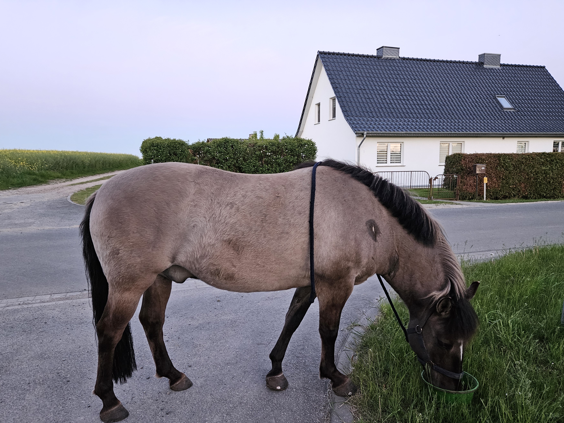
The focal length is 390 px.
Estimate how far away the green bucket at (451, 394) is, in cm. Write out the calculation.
Endpoints: (422, 380), (478, 382)
Real size: about 35.2 cm
Apparent size = sqrt((478 - 422)^2 + (382 - 380)^2) = 56 px
Distance from the camera = focal length * real size / apparent size = 390 * 35.2 / 56 = 245.1 cm
